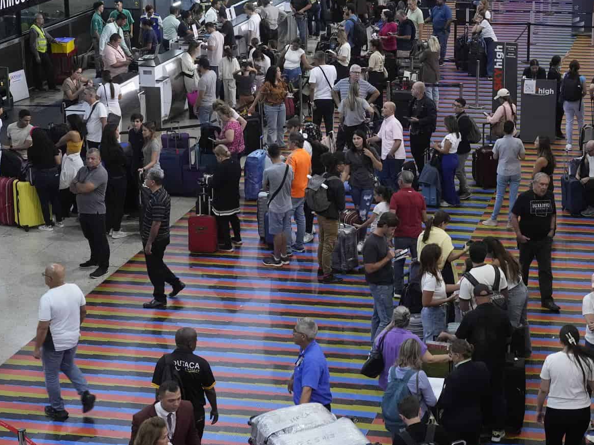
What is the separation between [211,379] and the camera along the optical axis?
357 inches

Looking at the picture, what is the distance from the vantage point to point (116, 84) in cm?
1779

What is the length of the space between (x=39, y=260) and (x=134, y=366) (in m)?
3.06

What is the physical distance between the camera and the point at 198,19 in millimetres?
22331

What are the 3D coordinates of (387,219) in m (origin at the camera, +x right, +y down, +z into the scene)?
(0.78, -0.02, 11.17)

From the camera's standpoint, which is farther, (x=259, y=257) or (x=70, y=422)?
(x=259, y=257)

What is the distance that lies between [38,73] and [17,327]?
29.1 feet

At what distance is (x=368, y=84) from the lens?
55.0 ft

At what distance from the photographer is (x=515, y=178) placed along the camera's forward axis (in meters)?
14.7

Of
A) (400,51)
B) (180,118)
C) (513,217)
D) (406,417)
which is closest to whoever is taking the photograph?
(406,417)

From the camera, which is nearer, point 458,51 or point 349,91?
point 349,91

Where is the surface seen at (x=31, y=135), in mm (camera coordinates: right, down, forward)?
(-2959, -993, 14980)

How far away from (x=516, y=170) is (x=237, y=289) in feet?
11.6

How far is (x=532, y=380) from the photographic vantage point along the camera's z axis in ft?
35.6

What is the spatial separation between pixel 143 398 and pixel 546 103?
8.56m

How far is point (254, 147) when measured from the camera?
1665cm

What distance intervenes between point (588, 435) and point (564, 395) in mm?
1584

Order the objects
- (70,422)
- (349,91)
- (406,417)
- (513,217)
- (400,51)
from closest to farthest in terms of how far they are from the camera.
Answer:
1. (406,417)
2. (70,422)
3. (513,217)
4. (349,91)
5. (400,51)

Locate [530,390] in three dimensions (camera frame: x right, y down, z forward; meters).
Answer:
(1.93, 1.39, 10.73)

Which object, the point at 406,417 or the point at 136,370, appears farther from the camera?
the point at 136,370

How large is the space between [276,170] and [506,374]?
4416 millimetres

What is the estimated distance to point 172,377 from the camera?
8.92m

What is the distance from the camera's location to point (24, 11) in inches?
838
